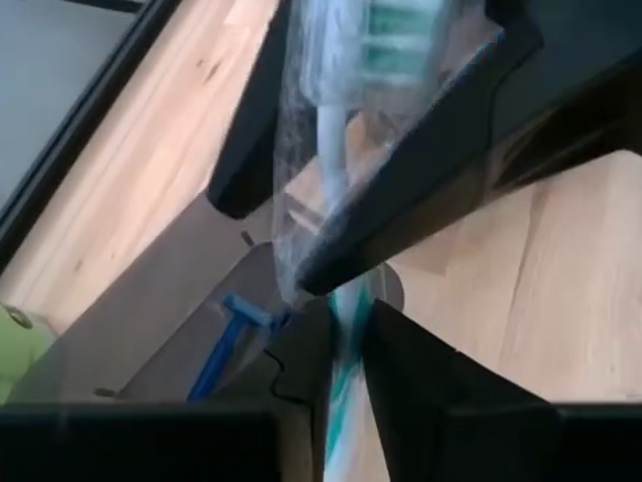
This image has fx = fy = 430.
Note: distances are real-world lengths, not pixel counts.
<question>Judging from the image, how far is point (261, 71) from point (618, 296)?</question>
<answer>29.7 cm.</answer>
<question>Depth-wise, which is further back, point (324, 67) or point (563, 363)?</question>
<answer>Point (563, 363).</answer>
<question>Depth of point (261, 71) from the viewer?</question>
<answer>8.0 cm.</answer>
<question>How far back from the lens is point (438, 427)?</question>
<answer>5.8 cm.</answer>
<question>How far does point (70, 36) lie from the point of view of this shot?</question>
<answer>183.2 cm.</answer>
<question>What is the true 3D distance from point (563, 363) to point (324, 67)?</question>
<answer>26.7 cm.</answer>
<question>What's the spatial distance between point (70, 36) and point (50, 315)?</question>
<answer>197.4 cm.</answer>
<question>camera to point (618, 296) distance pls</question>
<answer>28.5 cm.</answer>
